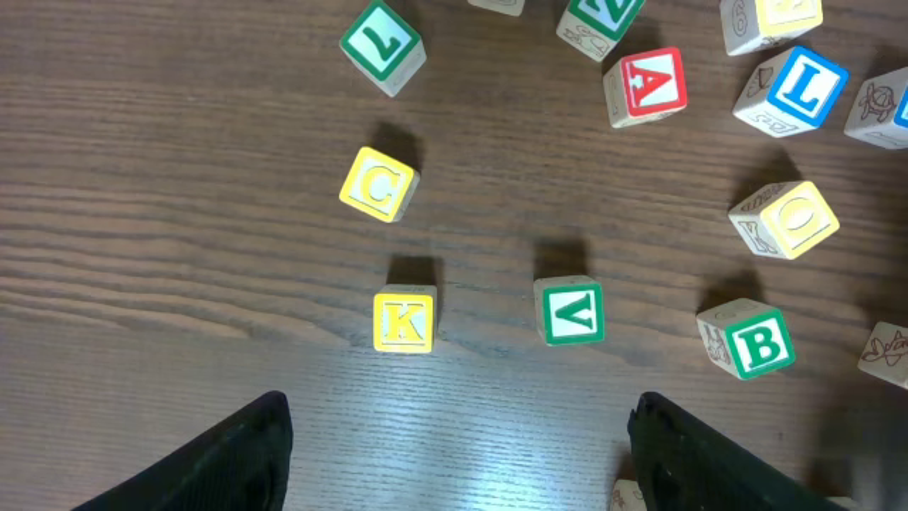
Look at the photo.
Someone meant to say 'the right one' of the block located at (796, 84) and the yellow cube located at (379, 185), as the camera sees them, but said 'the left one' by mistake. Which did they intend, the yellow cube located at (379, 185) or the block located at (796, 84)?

the block

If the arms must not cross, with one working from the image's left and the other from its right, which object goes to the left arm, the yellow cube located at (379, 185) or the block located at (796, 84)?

the yellow cube

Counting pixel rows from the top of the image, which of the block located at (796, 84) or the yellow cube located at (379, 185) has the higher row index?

the yellow cube

